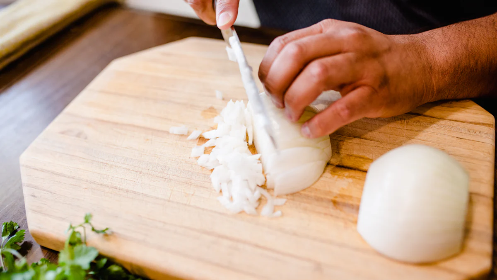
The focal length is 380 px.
Question: Find the depth of the chopped onion @ (415,204).
Answer: 22.9 cm

Question: narrower than 20 cm, the chopped onion @ (415,204)? Answer yes or no.
Answer: yes

